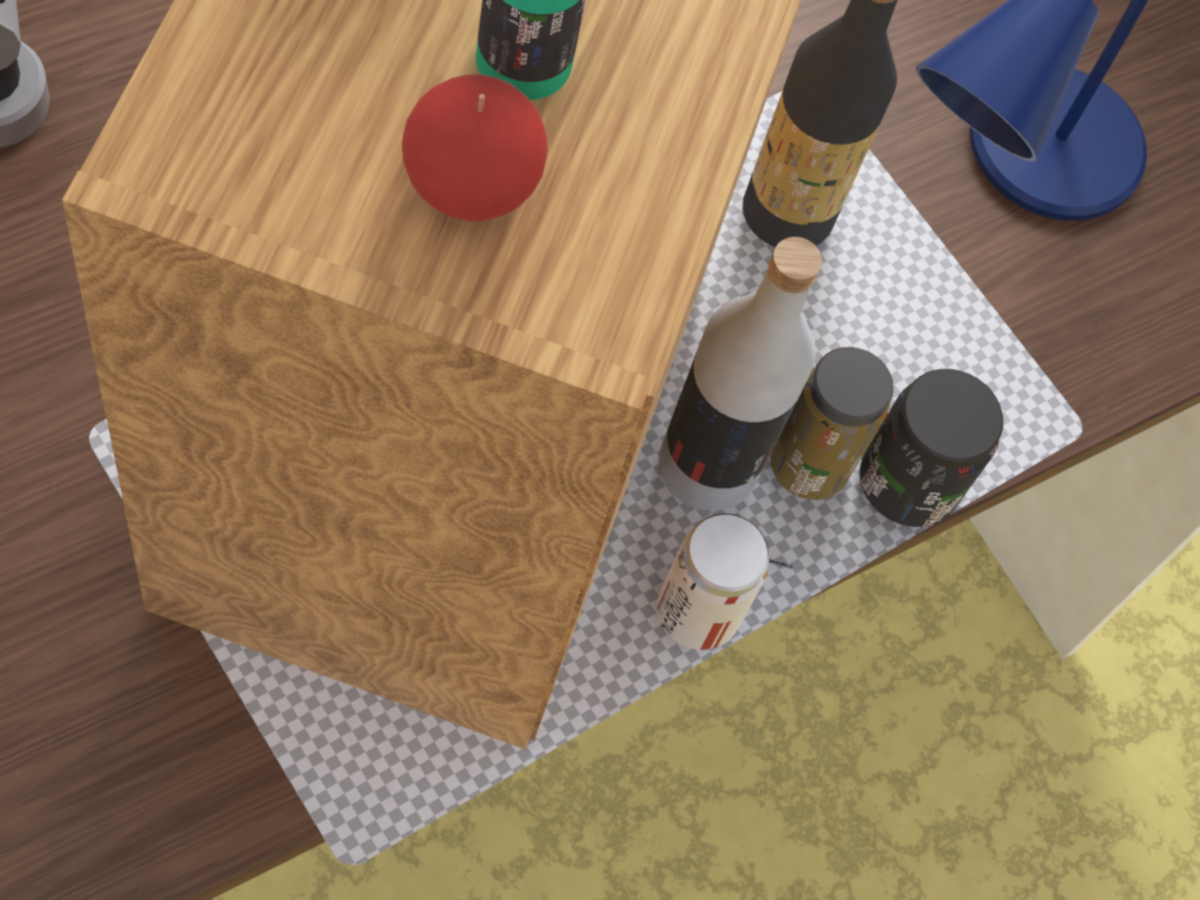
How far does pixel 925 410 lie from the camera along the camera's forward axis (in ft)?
4.611

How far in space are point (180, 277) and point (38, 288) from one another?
0.586 metres

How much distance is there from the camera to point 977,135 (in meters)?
1.639

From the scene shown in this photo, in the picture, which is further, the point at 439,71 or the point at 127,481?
the point at 127,481

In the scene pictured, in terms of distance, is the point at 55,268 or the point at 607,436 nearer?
the point at 607,436

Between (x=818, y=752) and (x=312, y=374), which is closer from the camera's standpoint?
(x=312, y=374)

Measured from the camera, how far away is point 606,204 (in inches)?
37.53

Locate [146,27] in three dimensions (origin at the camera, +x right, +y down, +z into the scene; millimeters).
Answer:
(-360, -336, 1596)

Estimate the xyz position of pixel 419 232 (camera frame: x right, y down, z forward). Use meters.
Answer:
(-0.084, -0.101, 0.933)

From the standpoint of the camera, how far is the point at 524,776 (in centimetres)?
234.6

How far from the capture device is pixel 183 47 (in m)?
0.959

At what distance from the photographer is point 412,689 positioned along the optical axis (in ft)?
4.433

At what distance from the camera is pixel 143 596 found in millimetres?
1366

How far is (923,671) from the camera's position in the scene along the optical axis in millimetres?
2469

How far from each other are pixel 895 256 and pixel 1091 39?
29.7 cm

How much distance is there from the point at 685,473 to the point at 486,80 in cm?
57.9

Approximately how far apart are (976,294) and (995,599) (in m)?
1.003

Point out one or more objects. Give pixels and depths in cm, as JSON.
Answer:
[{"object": "jar", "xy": [832, 423], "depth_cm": 138.6}]
